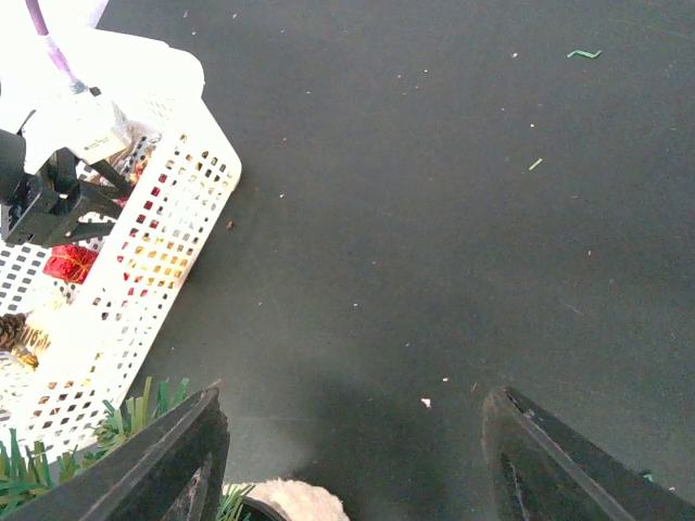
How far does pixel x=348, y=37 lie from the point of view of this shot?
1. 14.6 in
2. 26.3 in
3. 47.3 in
1. 14.6 in
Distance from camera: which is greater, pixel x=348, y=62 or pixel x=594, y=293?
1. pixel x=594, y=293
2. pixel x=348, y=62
2. pixel x=348, y=62
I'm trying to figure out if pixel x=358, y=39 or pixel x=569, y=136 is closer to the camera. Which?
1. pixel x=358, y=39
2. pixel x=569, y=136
2. pixel x=569, y=136
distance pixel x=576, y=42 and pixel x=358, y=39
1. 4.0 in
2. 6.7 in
2. 6.7 in
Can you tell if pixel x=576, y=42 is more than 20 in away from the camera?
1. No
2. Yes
1. No
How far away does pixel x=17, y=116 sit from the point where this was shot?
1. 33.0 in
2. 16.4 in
2. 16.4 in
